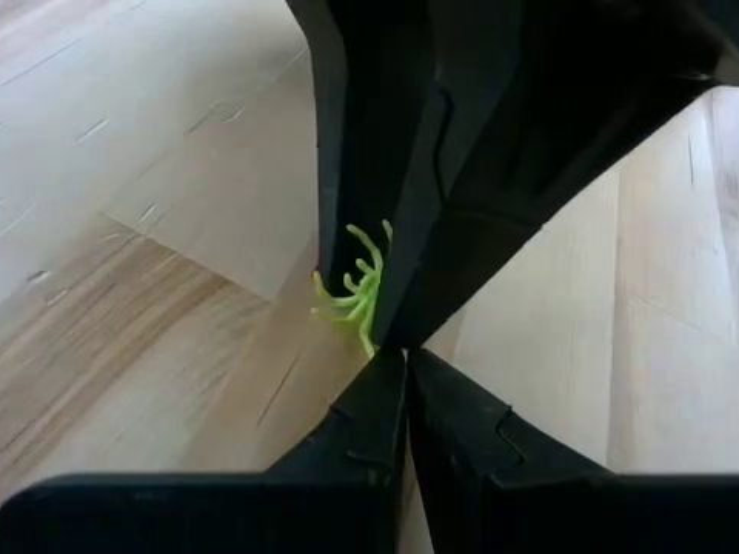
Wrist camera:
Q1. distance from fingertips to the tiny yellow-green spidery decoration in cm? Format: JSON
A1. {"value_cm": 1.8}

